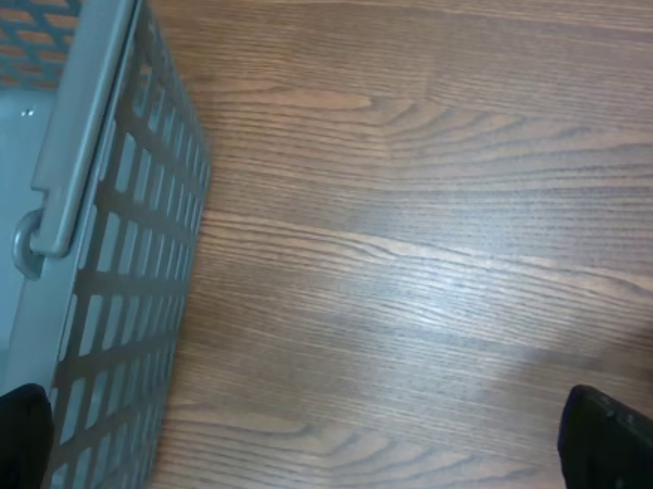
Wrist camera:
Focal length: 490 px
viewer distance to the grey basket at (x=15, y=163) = 44.2 centimetres
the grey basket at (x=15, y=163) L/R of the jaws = left
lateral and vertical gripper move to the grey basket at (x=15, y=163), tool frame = 26.0 centimetres to the left, then 5.8 centimetres down
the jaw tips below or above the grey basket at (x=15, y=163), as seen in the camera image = below
